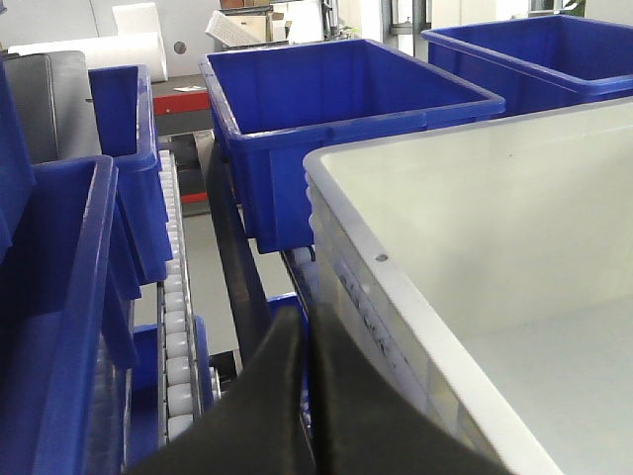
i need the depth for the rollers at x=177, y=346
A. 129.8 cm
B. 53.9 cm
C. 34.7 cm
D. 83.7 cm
B
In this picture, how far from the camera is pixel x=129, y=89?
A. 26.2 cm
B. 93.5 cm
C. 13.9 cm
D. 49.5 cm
B
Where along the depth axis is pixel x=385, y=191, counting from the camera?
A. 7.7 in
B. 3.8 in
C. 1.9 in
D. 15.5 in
D
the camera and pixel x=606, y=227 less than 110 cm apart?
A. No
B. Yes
B
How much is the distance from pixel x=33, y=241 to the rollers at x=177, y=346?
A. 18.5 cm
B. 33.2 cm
A
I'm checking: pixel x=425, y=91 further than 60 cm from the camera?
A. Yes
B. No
A
